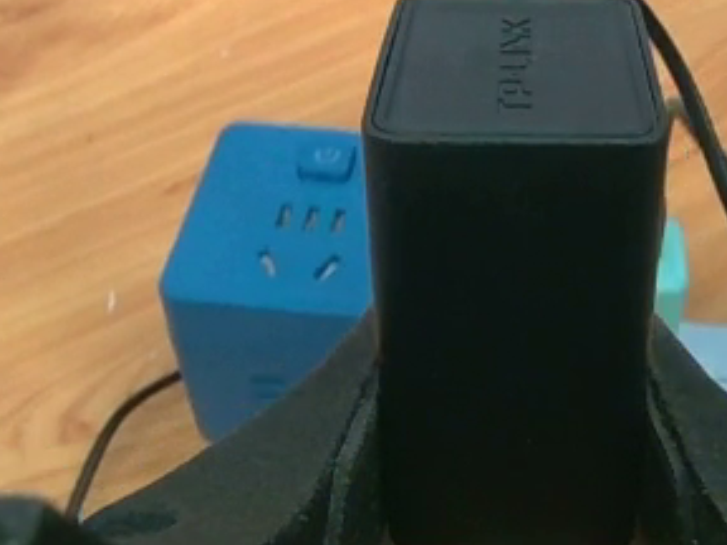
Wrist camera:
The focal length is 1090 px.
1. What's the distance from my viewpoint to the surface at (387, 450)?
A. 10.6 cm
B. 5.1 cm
A
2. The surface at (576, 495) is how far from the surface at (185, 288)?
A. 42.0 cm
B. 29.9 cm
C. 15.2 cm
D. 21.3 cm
C
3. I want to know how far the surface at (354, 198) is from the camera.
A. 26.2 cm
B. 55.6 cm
A
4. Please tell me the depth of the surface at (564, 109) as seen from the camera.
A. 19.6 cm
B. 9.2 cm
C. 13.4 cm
B
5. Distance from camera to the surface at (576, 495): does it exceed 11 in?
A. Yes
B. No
B
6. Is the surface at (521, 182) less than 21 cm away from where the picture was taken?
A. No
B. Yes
B
